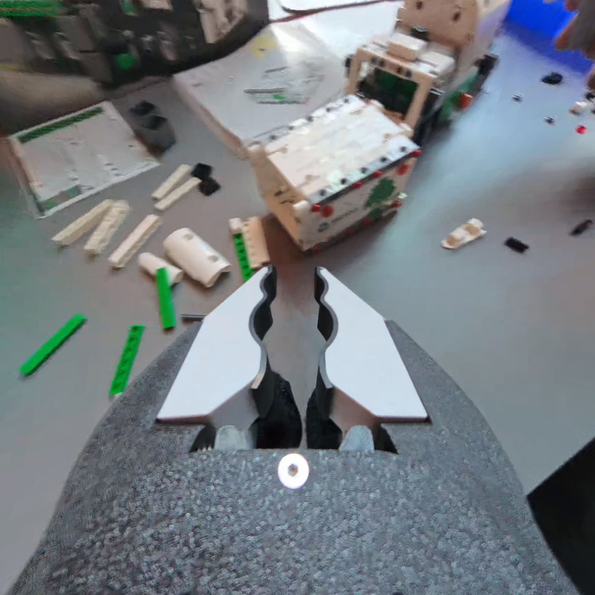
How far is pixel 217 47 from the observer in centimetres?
32.8

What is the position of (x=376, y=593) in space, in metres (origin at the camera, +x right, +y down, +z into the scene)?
(0.012, 0.043, 0.037)

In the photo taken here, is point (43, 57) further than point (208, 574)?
Yes

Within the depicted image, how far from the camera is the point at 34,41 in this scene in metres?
0.243

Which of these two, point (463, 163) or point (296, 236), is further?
point (463, 163)

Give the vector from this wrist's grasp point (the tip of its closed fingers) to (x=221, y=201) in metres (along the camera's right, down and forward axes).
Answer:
(-0.072, -0.076, 0.081)

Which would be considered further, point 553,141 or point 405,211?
point 553,141

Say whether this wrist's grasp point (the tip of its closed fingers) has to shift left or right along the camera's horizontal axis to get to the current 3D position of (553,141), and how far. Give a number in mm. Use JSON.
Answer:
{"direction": "right", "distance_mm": 267}

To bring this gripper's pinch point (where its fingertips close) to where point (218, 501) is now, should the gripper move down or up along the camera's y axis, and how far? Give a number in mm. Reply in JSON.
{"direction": "down", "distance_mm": 52}

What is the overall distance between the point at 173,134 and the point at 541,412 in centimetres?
39.0

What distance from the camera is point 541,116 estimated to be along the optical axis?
27.8cm

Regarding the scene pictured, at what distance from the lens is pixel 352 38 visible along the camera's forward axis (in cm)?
34.6

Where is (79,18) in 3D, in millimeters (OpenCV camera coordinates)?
(-218, -278, 249)

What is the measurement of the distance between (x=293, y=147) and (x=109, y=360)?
0.645 ft

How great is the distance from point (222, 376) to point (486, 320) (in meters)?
0.193

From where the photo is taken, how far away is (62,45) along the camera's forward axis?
25.5 cm

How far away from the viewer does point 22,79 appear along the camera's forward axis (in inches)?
10.07

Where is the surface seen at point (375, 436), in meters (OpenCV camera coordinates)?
(0.020, 0.036, 0.064)

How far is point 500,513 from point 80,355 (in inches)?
9.08

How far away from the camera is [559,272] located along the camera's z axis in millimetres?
196

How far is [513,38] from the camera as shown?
1.151ft

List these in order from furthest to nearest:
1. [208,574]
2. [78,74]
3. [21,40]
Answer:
[78,74] > [21,40] > [208,574]

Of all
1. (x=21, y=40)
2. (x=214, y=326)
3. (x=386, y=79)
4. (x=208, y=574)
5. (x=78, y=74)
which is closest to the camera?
(x=208, y=574)

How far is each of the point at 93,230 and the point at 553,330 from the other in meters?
0.375

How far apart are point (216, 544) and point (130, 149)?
343mm

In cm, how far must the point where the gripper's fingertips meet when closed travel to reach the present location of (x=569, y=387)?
19.0

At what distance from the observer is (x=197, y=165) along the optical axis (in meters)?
0.247
